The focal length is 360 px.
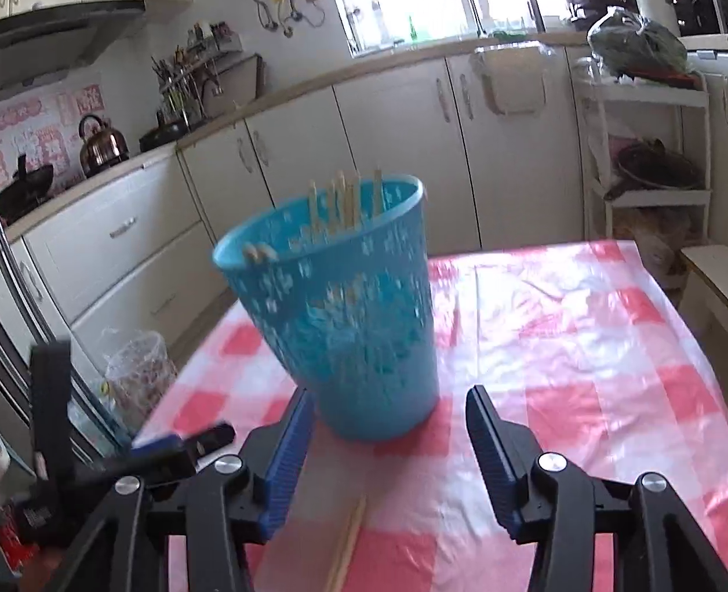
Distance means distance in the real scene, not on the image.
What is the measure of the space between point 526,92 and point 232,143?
1.029 metres

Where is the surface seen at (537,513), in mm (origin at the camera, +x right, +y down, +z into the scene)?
(37, 47, 60)

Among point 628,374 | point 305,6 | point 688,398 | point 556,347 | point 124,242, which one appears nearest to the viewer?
point 688,398

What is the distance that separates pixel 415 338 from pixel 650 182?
0.902 m

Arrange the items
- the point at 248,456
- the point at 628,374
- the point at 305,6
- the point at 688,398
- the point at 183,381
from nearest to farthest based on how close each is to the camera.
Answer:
1. the point at 248,456
2. the point at 688,398
3. the point at 628,374
4. the point at 183,381
5. the point at 305,6

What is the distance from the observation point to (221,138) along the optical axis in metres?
1.209

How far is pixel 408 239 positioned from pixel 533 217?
1.045 metres

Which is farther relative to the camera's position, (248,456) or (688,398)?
(688,398)

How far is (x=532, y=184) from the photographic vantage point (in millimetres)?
992

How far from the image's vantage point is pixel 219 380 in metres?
0.356

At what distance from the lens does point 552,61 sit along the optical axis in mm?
693

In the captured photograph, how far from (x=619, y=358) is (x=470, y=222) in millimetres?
971

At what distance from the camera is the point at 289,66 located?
146.3 centimetres

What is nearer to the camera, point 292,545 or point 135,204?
point 292,545

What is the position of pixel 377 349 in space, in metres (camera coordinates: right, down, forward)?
(0.007, 0.030, 0.197)

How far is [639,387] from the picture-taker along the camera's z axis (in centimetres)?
19.6

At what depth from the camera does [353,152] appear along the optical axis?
1120 millimetres

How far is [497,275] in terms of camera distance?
37.8 cm

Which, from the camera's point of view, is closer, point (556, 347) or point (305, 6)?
point (556, 347)

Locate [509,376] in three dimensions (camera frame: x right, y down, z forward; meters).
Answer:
(0.113, 0.063, 0.257)

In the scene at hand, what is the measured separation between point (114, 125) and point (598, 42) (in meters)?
2.099

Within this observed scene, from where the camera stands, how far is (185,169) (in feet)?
4.327

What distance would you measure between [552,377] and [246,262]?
227mm
